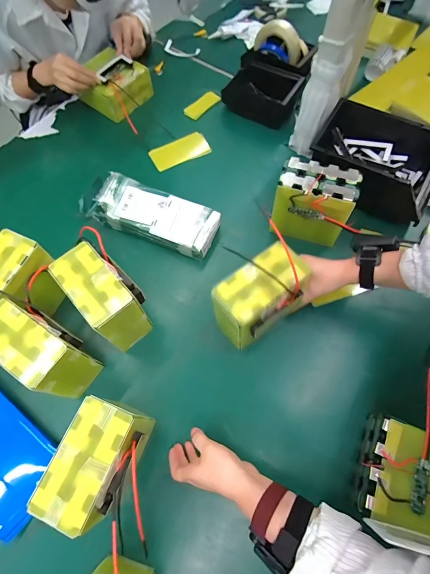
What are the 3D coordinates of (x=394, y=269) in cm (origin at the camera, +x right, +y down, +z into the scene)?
(26.7, -2.6, 47.7)

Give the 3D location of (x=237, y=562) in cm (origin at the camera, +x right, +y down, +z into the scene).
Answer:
(3.3, 39.8, 46.5)

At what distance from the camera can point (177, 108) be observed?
84.9 centimetres

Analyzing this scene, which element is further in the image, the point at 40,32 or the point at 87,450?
the point at 40,32

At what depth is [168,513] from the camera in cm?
50.2

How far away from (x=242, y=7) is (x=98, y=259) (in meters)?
0.980

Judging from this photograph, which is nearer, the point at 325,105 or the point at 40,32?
the point at 325,105

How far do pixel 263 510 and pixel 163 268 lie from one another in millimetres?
458

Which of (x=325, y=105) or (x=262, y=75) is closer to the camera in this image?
(x=325, y=105)

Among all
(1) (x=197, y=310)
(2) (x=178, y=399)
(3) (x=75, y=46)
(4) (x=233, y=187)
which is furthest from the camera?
(3) (x=75, y=46)

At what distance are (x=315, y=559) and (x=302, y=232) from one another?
1.662ft

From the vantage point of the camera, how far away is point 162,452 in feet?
1.765

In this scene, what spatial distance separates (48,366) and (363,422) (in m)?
0.498

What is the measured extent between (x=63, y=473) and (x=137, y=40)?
922 millimetres

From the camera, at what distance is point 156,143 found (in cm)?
79.5

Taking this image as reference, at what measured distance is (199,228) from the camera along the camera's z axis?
25.28 inches

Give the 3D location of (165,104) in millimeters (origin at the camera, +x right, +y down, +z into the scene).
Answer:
(-130, -480, 844)

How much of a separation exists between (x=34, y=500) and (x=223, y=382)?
1.060 feet

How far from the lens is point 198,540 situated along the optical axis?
482mm

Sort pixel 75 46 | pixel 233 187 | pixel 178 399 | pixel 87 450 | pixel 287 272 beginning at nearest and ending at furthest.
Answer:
1. pixel 87 450
2. pixel 287 272
3. pixel 178 399
4. pixel 233 187
5. pixel 75 46

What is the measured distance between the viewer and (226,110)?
31.92 inches

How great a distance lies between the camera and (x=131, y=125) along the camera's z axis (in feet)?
2.530

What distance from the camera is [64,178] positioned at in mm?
751
